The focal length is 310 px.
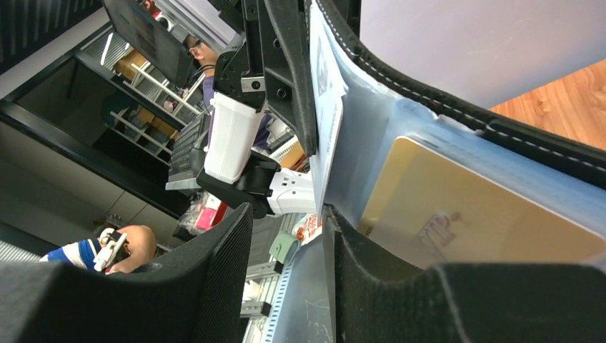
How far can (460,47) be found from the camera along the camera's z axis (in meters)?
0.563

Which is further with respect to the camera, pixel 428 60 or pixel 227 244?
pixel 428 60

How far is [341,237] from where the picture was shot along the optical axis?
98 millimetres

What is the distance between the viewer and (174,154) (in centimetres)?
87.4

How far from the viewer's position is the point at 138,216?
3982 mm

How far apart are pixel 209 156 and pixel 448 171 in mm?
399

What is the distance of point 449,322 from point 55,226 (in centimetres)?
451.1

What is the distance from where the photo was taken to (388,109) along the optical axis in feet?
0.273

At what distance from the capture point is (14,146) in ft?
11.071

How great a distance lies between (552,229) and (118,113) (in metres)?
4.933

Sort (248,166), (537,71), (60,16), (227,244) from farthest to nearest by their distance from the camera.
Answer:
1. (60,16)
2. (537,71)
3. (248,166)
4. (227,244)

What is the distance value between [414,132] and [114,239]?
1126mm

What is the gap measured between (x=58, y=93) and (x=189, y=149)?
4324 mm

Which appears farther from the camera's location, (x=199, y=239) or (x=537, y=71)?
(x=537, y=71)

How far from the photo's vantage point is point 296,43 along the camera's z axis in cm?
14.4

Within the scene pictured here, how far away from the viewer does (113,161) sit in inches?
151.10

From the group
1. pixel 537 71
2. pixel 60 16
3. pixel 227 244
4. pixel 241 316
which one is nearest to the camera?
pixel 227 244

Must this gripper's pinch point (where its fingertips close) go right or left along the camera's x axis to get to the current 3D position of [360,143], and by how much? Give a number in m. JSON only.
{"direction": "right", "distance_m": 0.025}

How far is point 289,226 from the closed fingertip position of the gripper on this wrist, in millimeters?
799

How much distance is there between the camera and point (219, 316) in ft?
0.273

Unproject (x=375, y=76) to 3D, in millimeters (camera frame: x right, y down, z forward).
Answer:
(21, -26, 84)

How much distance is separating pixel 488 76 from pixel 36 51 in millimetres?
4738

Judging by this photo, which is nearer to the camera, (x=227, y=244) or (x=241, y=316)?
(x=227, y=244)

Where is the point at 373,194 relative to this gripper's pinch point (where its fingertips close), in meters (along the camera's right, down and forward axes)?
(0.031, -0.011, -0.045)

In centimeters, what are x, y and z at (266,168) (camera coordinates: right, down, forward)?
(-5.6, -0.1, 50.6)

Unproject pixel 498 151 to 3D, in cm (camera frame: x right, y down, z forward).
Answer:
(4.8, -0.4, 7.3)

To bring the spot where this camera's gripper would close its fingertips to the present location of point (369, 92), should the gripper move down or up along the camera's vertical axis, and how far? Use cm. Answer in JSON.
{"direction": "up", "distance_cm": 4.1}
